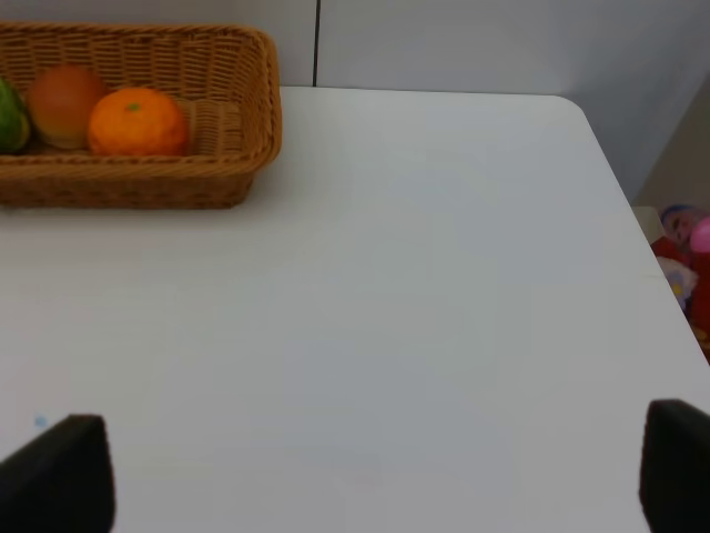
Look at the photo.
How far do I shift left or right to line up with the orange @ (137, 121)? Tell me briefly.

Approximately 16.4 cm left.

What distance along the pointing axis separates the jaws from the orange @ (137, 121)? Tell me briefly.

40.6 cm from the fingertips.

